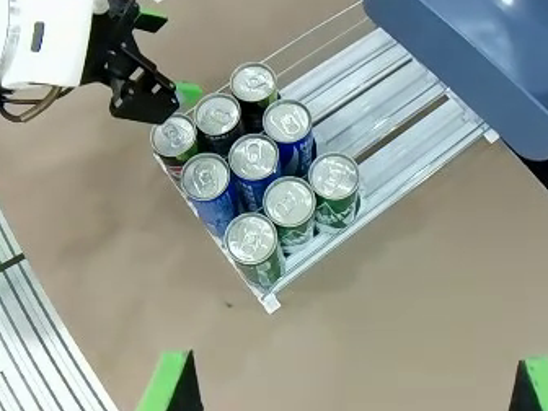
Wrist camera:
Camera distance of the spot at 85,123?
=> 0.792 metres
What's the depth of the spot at 139,357 in this frame?
=> 0.685 metres
which one is more distant the spot at 387,225 or the spot at 28,372
=> the spot at 28,372
Let me check the distance from the spot at 294,51 to the spot at 387,225.
=> 0.278 metres
how far between the spot at 85,123 and the spot at 28,372
=> 0.383 metres
Guess how far the spot at 294,51 is from the lens.
=> 0.796 metres
please estimate depth for the spot at 397,333
=> 0.666 metres
Estimate the distance from the camera to the spot at 447,336.
=> 0.659 metres
